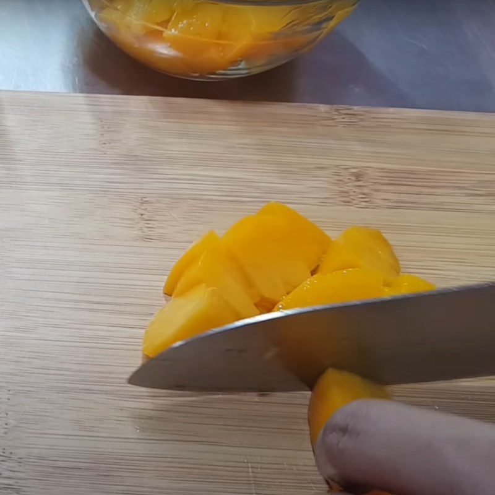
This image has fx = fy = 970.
sensor-to-orange-yellow fruit piece @ (x=335, y=288) distance (centimetres) = 35
